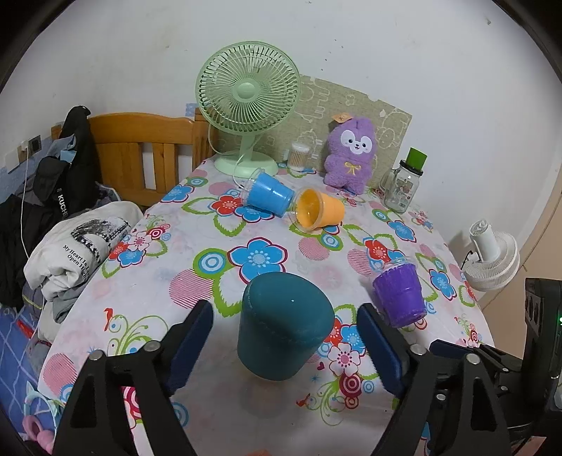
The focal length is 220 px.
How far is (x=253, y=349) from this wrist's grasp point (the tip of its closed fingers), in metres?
0.048

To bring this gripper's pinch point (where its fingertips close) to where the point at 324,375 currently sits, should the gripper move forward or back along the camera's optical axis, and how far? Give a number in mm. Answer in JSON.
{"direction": "forward", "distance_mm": 67}

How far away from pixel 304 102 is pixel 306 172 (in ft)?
0.708

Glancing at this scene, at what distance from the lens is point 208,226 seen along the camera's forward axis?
0.343 m

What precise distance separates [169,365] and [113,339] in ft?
0.609

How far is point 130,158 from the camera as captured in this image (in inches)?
23.91

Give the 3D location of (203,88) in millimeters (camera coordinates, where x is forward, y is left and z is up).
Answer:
(338, 164, 325)

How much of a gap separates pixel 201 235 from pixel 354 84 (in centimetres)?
57.2

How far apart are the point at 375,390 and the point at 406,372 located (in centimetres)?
17.6

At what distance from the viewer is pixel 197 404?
148 millimetres

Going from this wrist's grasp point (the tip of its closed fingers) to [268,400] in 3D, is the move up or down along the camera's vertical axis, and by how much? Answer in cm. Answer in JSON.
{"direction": "down", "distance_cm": 11.4}

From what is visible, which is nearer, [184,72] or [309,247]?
[309,247]

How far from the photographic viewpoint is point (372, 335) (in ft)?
0.304

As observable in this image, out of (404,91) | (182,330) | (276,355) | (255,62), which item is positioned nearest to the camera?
(182,330)

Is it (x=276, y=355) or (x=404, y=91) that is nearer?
(x=276, y=355)

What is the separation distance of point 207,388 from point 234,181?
1.407 feet

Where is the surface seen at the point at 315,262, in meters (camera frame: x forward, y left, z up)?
(0.328, -0.050, -0.028)

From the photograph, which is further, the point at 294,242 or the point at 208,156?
the point at 208,156

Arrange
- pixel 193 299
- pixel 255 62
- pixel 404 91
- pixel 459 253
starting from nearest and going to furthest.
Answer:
1. pixel 193 299
2. pixel 255 62
3. pixel 404 91
4. pixel 459 253

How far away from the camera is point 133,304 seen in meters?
0.205

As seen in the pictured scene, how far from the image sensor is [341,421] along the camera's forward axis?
6.17 inches

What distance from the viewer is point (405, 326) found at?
0.862 feet

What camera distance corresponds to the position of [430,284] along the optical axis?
13.51 inches

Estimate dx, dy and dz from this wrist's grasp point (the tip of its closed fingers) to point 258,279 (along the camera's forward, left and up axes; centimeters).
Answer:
(1.4, 1.6, 1.1)

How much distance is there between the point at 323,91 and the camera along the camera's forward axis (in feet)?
1.613

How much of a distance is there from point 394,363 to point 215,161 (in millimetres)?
597

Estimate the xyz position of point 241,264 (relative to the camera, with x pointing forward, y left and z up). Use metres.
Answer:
(0.295, 0.057, -0.027)
